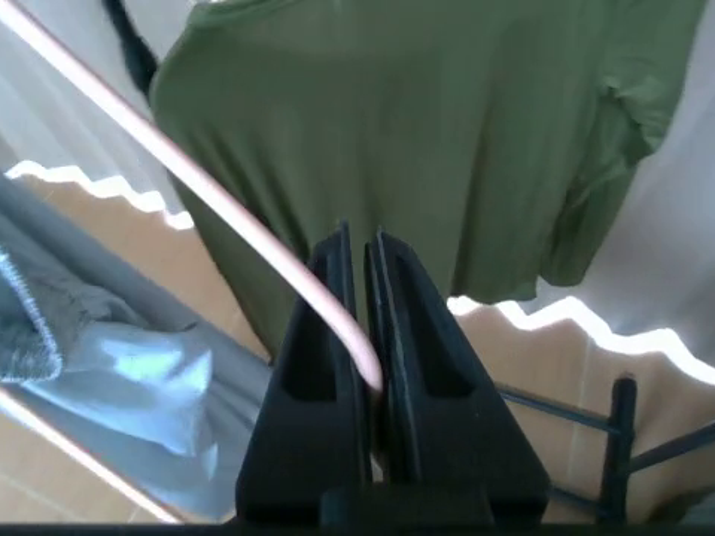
- the depth at the spot at <590, 407>? Report lengths in mm. Just the number.
= 1057
- If I'm looking through this camera, how far away is the spot at <615, 238>? Report lengths in mm. Just the number.
= 870
- If I drew a straight line from the spot at <590, 405> to the spot at <566, 462>, how long would it be? Report lengths in mm. Just the number.
= 133
- Need the closer of the spot at <122, 219> and the spot at <566, 462> to the camera.
= spot at <566, 462>
- Can you tell if the spot at <563, 451> is more than 2000 mm away from the camera? Answer yes or no.
= no
- Find the distance between the spot at <590, 405> and the camera. Report lengths in mm. Just the number.
= 1058
- What's the camera depth reading for the spot at <679, 502>? Report lengths in mm. Just the number.
= 937
